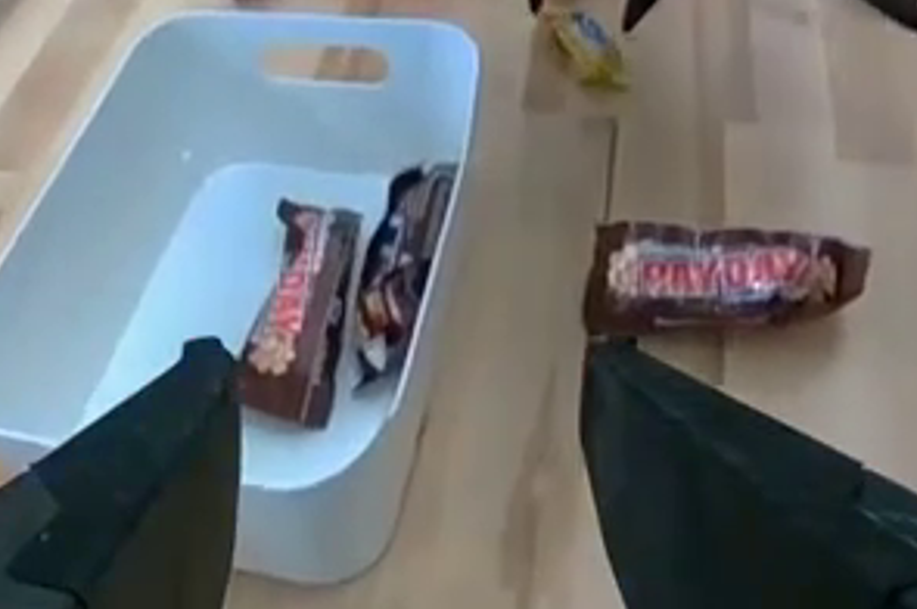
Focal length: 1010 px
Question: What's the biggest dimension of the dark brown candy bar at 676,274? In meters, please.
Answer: 0.089

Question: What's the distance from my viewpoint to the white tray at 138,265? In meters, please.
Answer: 0.409

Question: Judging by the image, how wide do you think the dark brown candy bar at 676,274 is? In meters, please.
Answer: 0.032

